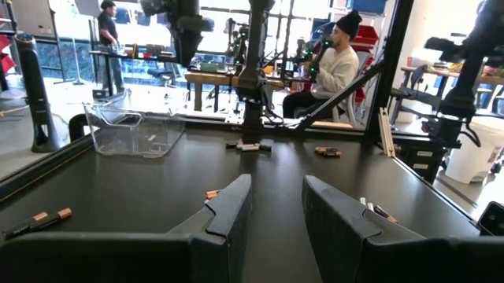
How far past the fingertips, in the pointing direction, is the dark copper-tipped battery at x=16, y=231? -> Along the tool axis, the dark copper-tipped battery at x=16, y=231 sits beyond the tool tip by 167 mm.
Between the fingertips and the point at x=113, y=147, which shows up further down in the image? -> In the image, the fingertips appear further down.
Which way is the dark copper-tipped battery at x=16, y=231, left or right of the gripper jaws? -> In this image, the dark copper-tipped battery at x=16, y=231 sits on the gripper's left.
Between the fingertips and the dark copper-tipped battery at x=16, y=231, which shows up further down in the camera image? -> The dark copper-tipped battery at x=16, y=231 is further down in the camera image.
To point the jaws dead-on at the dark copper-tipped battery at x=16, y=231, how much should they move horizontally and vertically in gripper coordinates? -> The in-plane displacement from the gripper axis to the dark copper-tipped battery at x=16, y=231 amounts to 314 mm left and 160 mm down.
